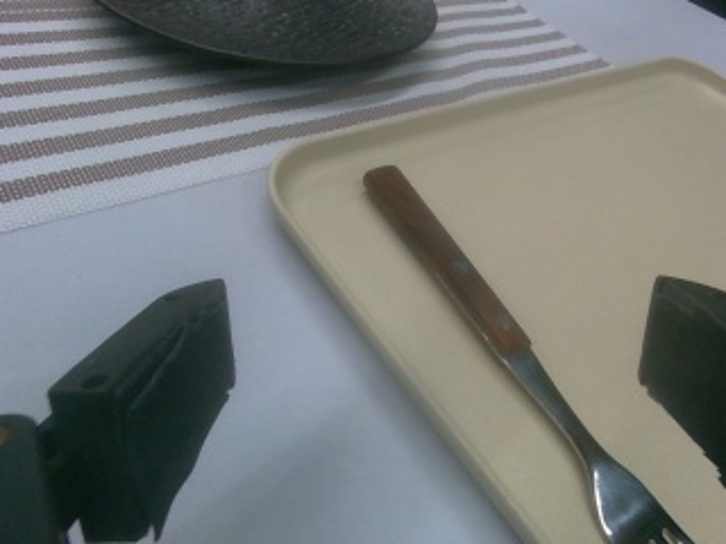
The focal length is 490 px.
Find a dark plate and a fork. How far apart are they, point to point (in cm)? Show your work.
Dark plate: pixel (282, 26), depth ≈ 29.5 cm
Fork: pixel (495, 329), depth ≈ 17.4 cm
Difference across the image ≈ 19.7 cm
Depth difference = 29.5 − 17.4 = 12.1 cm
Straight-line distance = √(difference across the image² + depth difference²) = √(19.7² + 12.1²) = 23.1 cm
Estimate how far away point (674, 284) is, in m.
0.085
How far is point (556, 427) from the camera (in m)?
0.162
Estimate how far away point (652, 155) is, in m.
0.297
